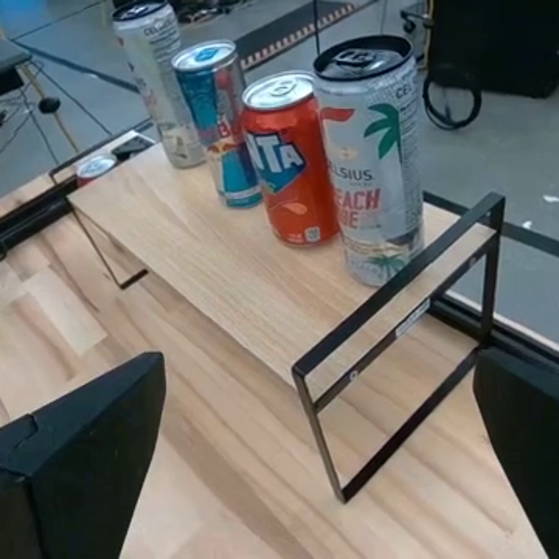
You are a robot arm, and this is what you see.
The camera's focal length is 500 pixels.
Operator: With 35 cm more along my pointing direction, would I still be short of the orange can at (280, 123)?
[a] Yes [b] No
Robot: [b]
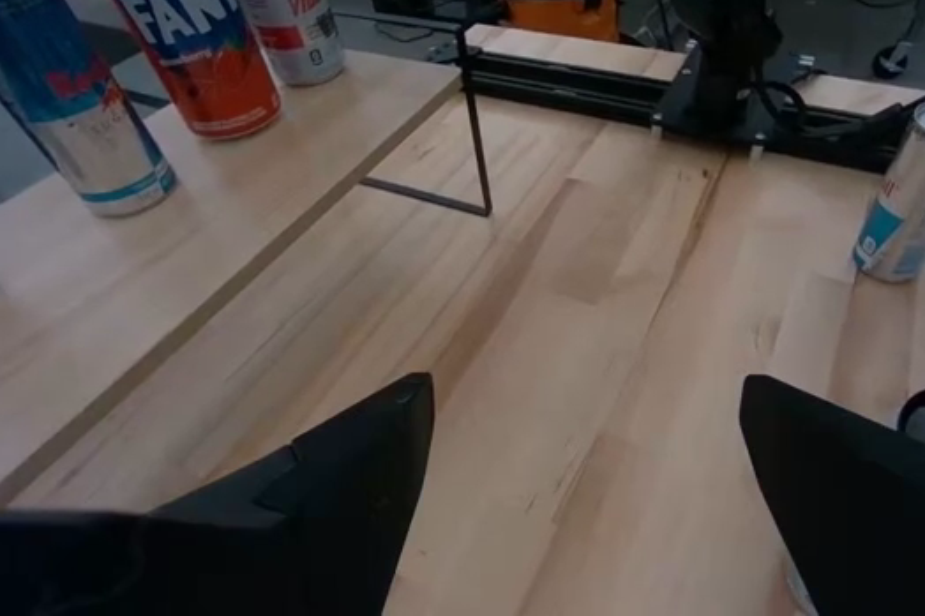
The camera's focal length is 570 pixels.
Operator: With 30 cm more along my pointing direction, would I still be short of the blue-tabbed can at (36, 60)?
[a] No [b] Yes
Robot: [a]
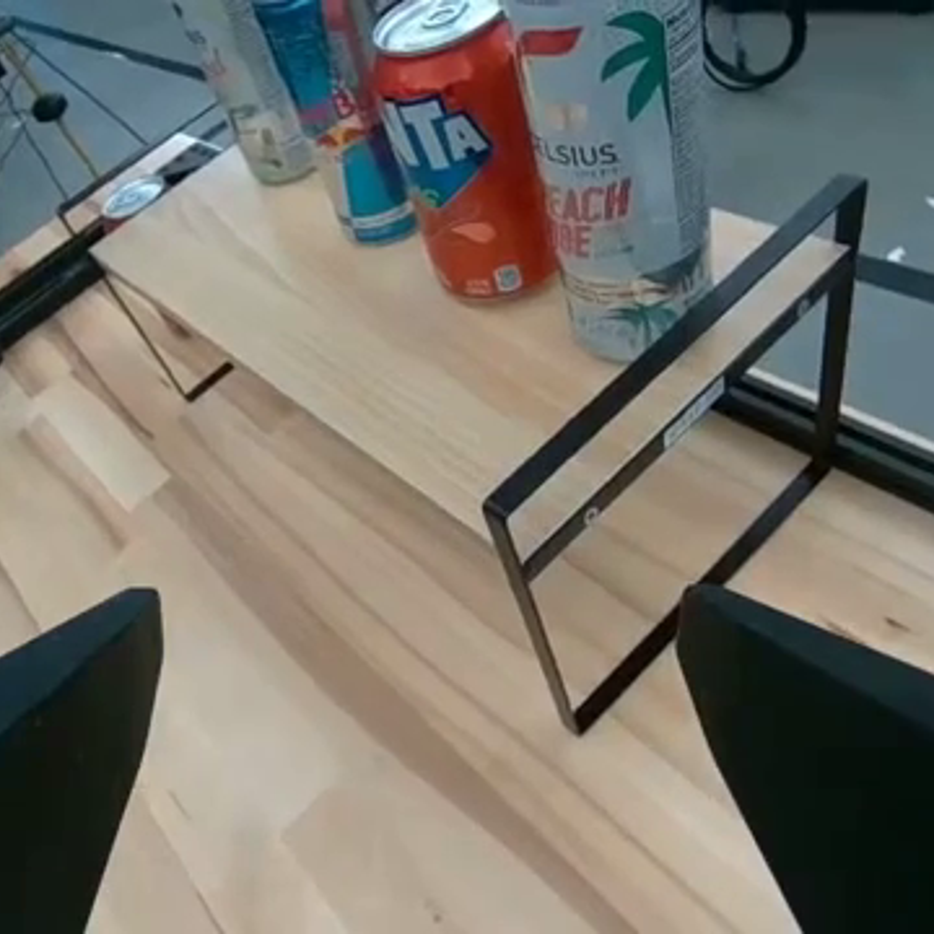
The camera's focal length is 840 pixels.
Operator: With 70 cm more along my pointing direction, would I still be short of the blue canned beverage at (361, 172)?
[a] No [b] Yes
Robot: [a]
